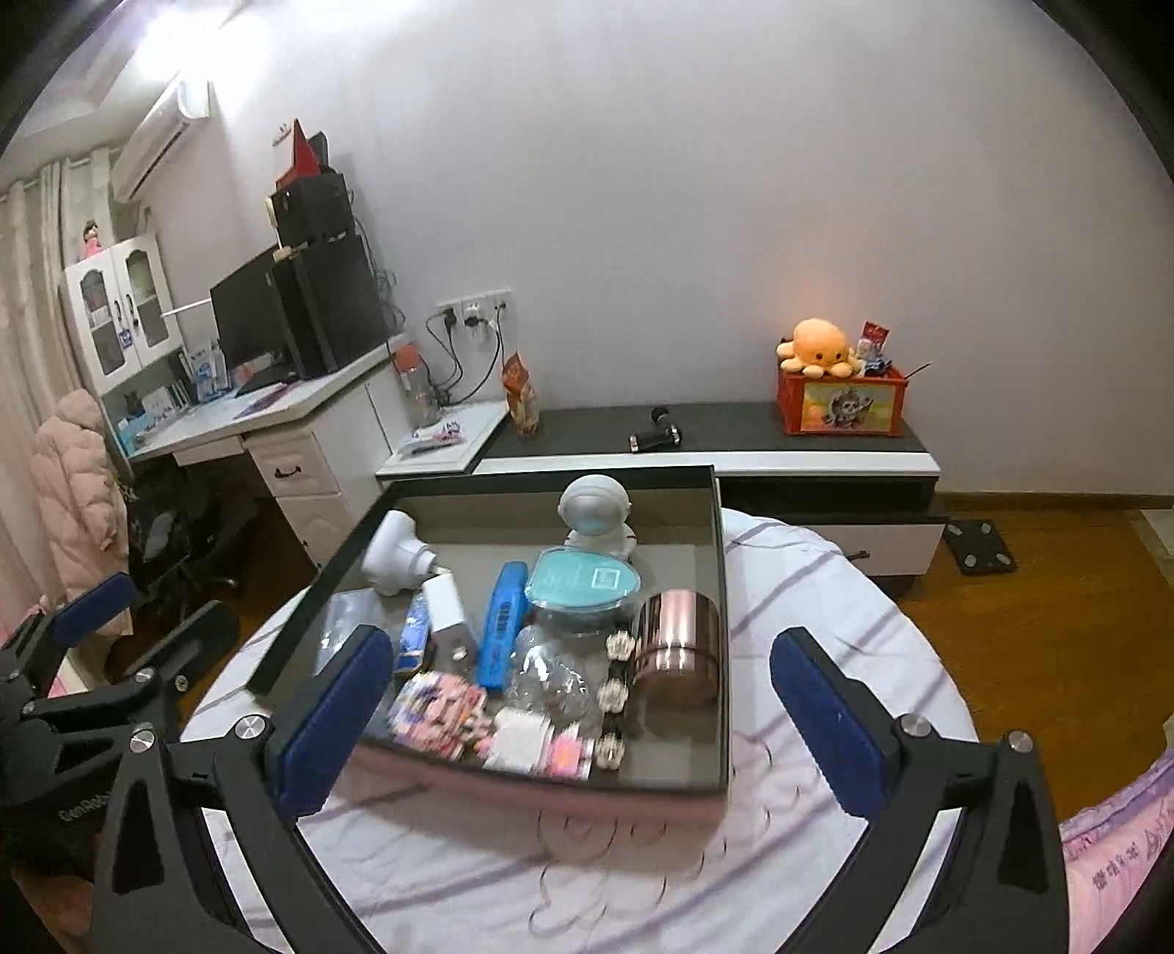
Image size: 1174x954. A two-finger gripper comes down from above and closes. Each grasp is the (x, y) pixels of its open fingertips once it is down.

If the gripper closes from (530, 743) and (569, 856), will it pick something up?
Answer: Yes

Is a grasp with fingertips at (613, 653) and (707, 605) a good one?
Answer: No

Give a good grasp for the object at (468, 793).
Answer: [[555, 766], [585, 836]]

